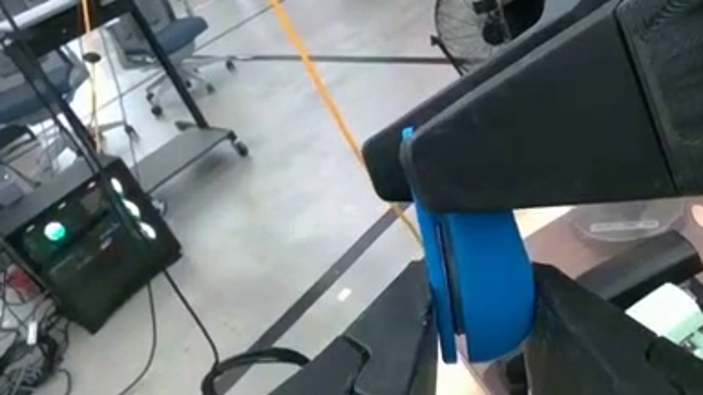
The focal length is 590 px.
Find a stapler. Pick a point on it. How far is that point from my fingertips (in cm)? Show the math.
Where the fingertips would meet: pixel (475, 281), depth ≈ 11.0 cm
Stapler: pixel (470, 282), depth ≈ 9.2 cm
Ahead = object depth − fingertip depth = 9.2 − 11.0 = -1.8 cm
Right of the fingertips ≈ -0.2 cm
Down from the fingertips ≈ -0.3 cm
Distance = √(ahead² + right² + down²) = √((-1.8)² + (-0.2)² + (-0.3)²) = 1.8 cm
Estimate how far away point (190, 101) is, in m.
3.04
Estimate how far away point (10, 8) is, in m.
2.25
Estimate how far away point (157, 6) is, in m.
2.98
